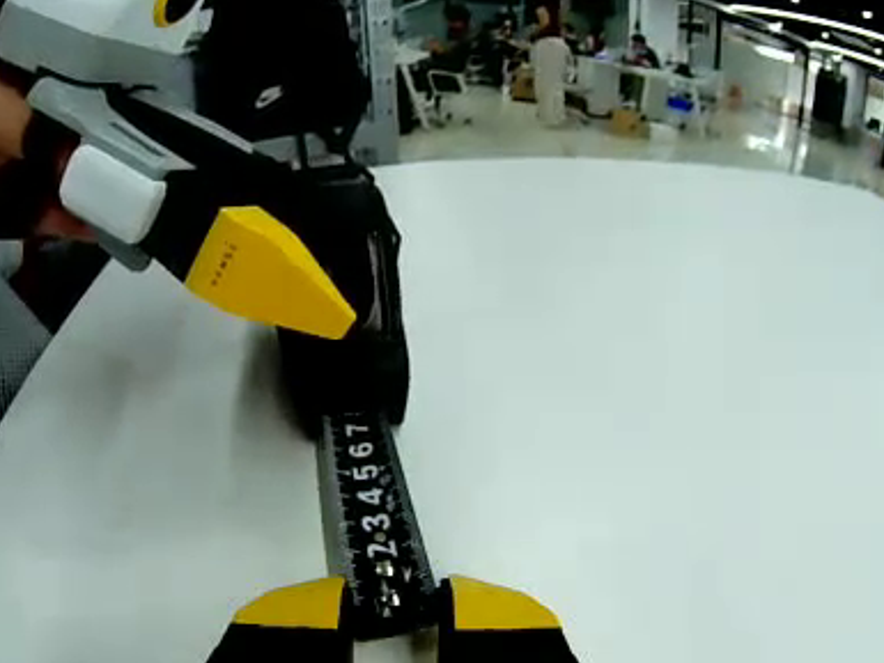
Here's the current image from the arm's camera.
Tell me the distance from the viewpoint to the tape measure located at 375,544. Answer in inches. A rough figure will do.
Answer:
5
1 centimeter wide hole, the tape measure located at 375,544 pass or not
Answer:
no
